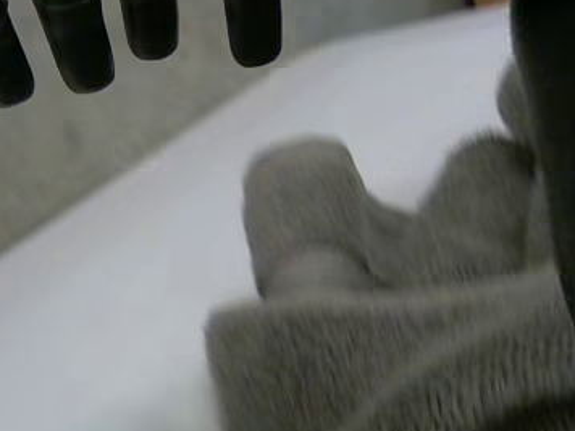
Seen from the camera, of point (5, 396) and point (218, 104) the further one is point (218, 104).
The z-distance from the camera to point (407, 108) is 587 millimeters.
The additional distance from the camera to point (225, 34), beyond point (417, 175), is 440 millimeters.
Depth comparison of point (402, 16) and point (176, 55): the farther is point (402, 16).
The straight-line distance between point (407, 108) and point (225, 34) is 399 millimeters.
